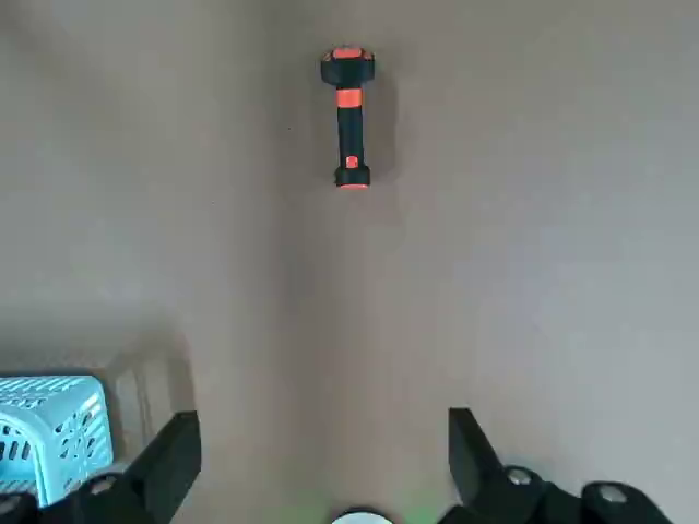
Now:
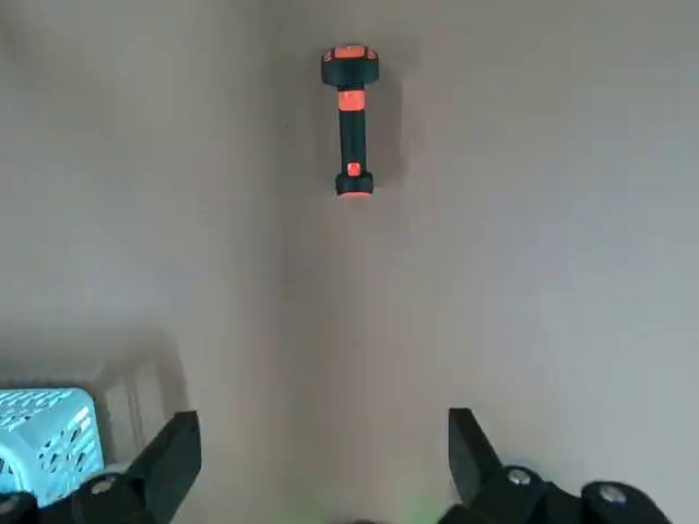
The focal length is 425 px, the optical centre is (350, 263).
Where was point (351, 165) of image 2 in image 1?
[349, 158]
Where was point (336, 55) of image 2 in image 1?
[335, 56]
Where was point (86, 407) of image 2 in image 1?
[96, 394]
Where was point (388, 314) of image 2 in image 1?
[386, 304]
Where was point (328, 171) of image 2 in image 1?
[327, 165]
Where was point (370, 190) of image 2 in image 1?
[368, 183]
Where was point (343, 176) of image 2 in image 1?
[342, 169]
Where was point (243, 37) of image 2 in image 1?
[247, 41]
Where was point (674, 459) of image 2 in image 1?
[665, 444]
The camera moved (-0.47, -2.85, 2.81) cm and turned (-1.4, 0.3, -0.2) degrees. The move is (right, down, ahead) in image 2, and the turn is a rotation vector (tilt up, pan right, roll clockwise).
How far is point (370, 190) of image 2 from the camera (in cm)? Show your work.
In image 1: (368, 183)
Lens distortion: small
Corrected for the turn = (368, 183) rotated by (1.4, -0.3, 0.2) degrees = (366, 172)
Shift in y = 172 - 190 = -18 px
Pixels from centre = 172 - 263 = -91 px
Depth = (focal length · move down - pixels from centre · move ahead) / shift = (425 · (-2.85) - (-91) · 2.81) / (-18) = (-1211.25 - (-255.71)) / (-18) = -955.54 / (-18) = 53.1 cm
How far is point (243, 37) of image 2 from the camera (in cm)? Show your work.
In image 1: (247, 41)
Lens distortion: small
Corrected for the turn = (247, 41) rotated by (1.4, -0.3, 0.2) degrees = (244, 27)
Shift in y = 27 - 37 = -10 px
Pixels from centre = 27 - 263 = -236 px
Depth = (focal length · move down - pixels from centre · move ahead) / shift = (425 · (-2.85) - (-236) · 2.81) / (-10) = (-1211.25 - (-663.16)) / (-10) = -548.09 / (-10) = 54.8 cm
